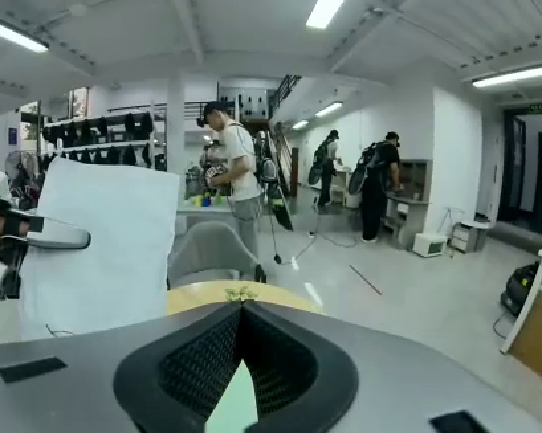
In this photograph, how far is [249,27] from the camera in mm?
1867

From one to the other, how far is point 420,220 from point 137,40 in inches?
184.78

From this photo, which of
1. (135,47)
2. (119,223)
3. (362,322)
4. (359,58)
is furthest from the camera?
(359,58)

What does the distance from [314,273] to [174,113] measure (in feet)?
9.543

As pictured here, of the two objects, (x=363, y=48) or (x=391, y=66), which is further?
(x=391, y=66)

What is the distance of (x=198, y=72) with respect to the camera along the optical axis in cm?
246.7

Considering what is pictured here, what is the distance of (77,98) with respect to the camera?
523.4 cm

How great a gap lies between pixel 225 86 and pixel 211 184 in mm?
7254

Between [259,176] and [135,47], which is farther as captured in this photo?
[135,47]

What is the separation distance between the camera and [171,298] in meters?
0.569

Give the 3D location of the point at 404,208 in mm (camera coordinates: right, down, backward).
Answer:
(1869, -86, -2574)

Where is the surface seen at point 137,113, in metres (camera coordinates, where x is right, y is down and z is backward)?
(-1.691, -1.312, -2.028)

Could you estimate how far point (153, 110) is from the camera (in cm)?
207.9

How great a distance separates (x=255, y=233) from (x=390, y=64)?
11.215 feet

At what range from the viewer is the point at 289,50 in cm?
245.7

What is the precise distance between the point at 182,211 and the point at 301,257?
1552mm

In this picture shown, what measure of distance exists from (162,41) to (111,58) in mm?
1019

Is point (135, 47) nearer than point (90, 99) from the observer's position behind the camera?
Yes

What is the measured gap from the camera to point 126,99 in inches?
216.86

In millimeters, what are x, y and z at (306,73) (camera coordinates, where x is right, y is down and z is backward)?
(611, -2229, -2714)

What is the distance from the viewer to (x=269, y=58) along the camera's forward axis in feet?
8.367

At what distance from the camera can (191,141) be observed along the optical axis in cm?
675.5

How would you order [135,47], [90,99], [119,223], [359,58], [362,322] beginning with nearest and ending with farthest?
[119,223] → [362,322] → [135,47] → [359,58] → [90,99]
